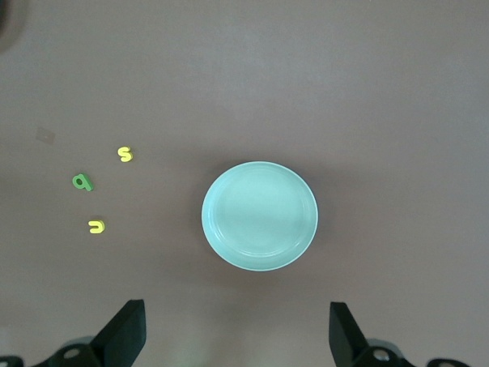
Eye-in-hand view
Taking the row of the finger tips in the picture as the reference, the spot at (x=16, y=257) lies above it.
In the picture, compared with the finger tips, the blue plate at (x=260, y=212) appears higher.
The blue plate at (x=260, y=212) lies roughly 15 inches from the fingertips.
